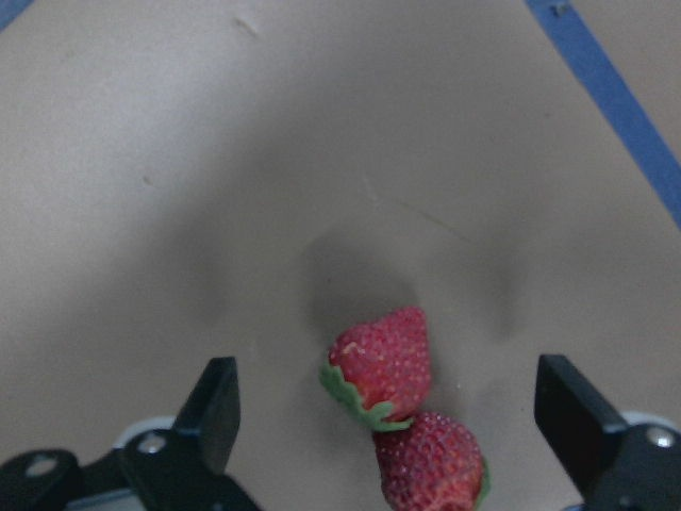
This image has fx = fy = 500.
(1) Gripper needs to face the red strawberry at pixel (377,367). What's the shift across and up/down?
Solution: Left 0.1 inches, then up 0.6 inches
